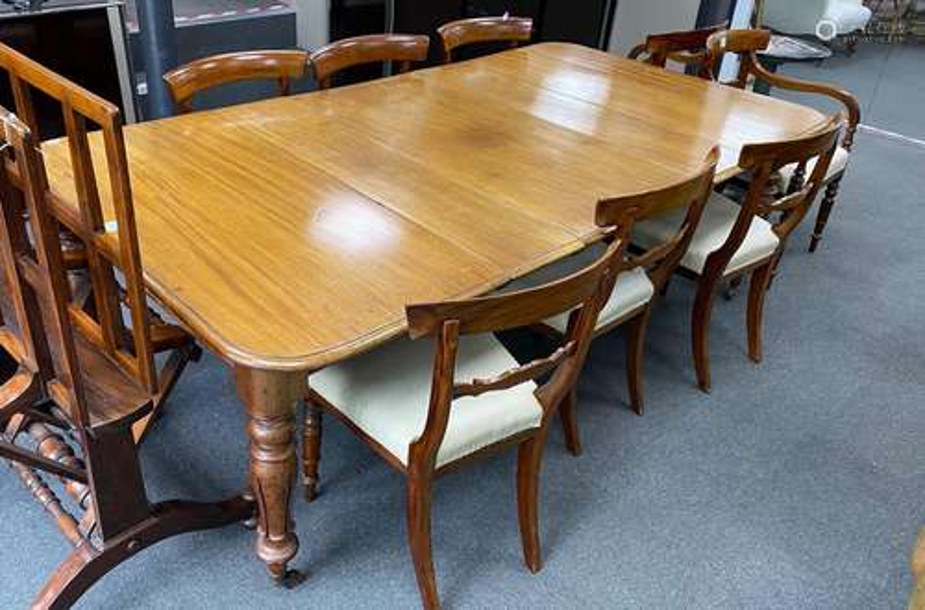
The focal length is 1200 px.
In the real world, how wide is the sabre chair leg located at 530,498?
about 0.05 meters

Can you estimate how long the upholstered seat cushion located at 407,396 is?
about 0.57 meters

What is the distance between the camera and the upholstered seat cushion located at 407,396?
about 2.93 meters

